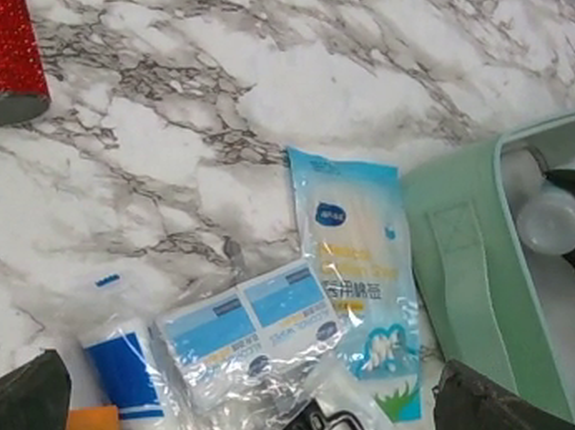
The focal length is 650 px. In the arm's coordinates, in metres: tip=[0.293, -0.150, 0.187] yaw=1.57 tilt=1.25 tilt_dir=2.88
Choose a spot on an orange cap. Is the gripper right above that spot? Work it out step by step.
Orange cap: pixel (93, 427)
Where the gripper would land: (13, 426)
Offset right in the image ~ 0.022 m
Offset up in the image ~ -0.001 m
Image right, in the arm's axes = (cos(yaw), sin(yaw)) = (cos(1.57), sin(1.57)) = (0.001, 1.000)
Image up, in the arm's axes = (-sin(yaw), cos(yaw)) = (-1.000, 0.001)
Move = offset right * image right + offset up * image up = 0.022 * (0.001, 1.000) + (-0.001) * (-1.000, 0.001) = (0.001, 0.022) m
Goal = tip + move = (0.293, -0.150) + (0.001, 0.022) = (0.294, -0.128) m
Length of the move = sqrt(0.001**2 + 0.022**2) = 0.022 m
Lined up (within 0.02 m)? 0.022 >= 0.02, so no
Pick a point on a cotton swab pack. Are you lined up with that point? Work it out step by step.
Cotton swab pack: pixel (348, 203)
Where the gripper would land: (13, 426)
Offset right in the image ~ 0.187 m
Offset up in the image ~ 0.149 m
Image right, in the arm's axes = (cos(yaw), sin(yaw)) = (cos(1.57), sin(1.57)) = (0.001, 1.000)
Image up, in the arm's axes = (-sin(yaw), cos(yaw)) = (-1.000, 0.001)
Move = offset right * image right + offset up * image up = 0.187 * (0.001, 1.000) + 0.149 * (-1.000, 0.001) = (-0.149, 0.187) m
Goal = tip + move = (0.293, -0.150) + (-0.149, 0.187) = (0.144, 0.037) m
Length of the move = sqrt((-0.149)**2 + 0.187**2) = 0.239 m
Lined up (within 0.02 m)? 0.239 >= 0.02, so no
